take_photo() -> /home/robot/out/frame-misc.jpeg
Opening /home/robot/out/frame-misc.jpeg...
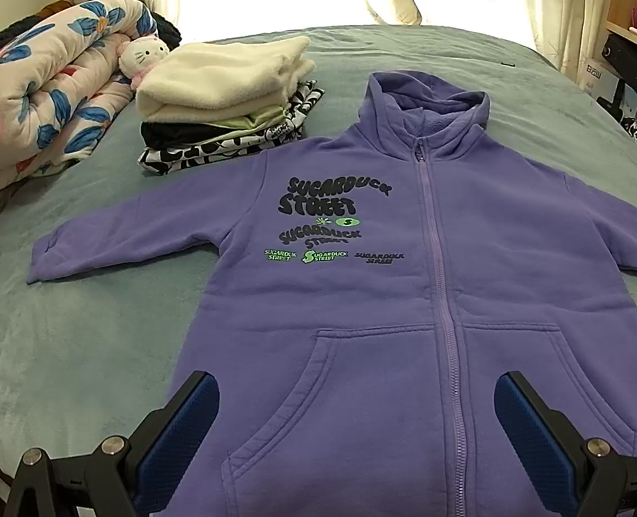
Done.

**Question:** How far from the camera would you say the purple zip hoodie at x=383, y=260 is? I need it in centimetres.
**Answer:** 34.2

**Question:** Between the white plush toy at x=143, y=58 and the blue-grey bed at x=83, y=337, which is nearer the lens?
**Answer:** blue-grey bed

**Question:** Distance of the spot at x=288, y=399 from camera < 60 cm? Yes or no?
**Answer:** Yes.

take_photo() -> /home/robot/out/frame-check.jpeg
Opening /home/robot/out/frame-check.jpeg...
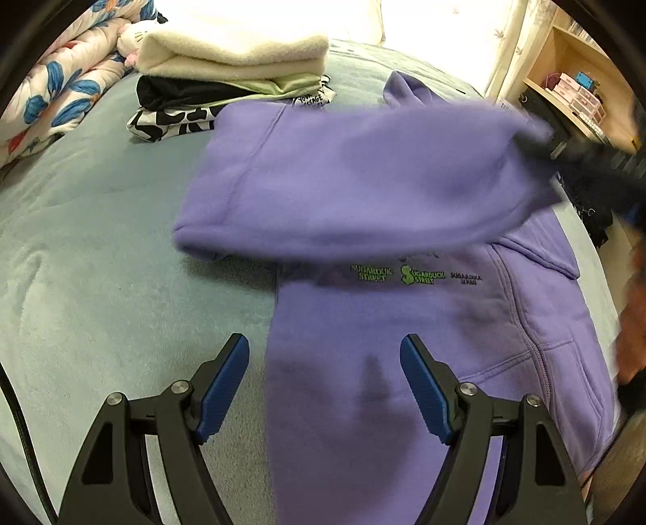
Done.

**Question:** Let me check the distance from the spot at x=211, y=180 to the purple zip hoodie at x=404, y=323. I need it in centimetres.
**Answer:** 15.4

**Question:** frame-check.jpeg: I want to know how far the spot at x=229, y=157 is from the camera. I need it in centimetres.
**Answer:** 12.8

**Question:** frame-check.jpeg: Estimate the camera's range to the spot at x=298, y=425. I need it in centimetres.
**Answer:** 12.3

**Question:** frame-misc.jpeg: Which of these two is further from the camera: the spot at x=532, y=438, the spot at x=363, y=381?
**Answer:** spot at x=363, y=381

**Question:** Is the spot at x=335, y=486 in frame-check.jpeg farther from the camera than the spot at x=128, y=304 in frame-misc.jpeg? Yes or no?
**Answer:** No.

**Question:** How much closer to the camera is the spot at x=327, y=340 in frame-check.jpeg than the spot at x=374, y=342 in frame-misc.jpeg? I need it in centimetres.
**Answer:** 12.3

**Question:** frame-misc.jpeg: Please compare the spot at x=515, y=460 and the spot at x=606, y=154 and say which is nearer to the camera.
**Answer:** spot at x=515, y=460

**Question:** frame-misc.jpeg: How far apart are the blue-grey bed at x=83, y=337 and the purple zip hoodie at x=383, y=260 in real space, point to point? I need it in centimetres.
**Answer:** 35.7

